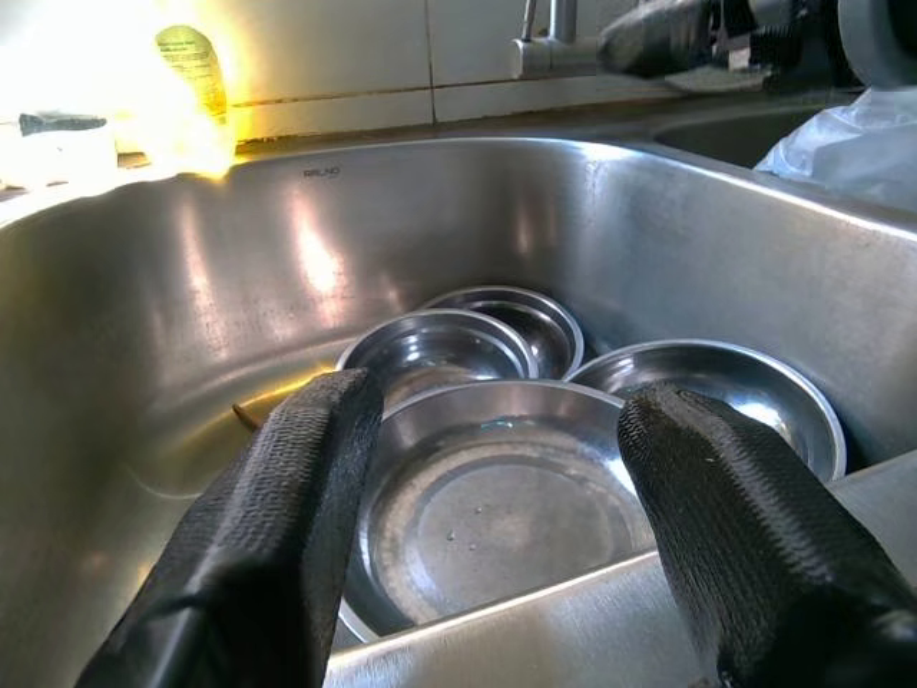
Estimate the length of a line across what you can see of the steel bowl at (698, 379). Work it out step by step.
Physical size: about 13.3 cm
Edges: (620, 349), (843, 437)
Size in the image = sqrt((843 - 620)^2 + (437 - 349)^2) = 240 px
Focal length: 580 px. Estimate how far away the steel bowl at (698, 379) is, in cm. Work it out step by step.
Distance from the camera = focal length * physical size / size in the image = 580 * 13.3 / 240 = 32.1 cm
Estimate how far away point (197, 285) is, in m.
0.477
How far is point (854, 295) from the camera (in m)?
0.296
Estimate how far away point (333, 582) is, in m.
0.072
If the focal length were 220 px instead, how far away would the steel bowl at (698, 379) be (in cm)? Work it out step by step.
Distance from the camera = focal length * physical size / size in the image = 220 * 13.3 / 240 = 12.2 cm
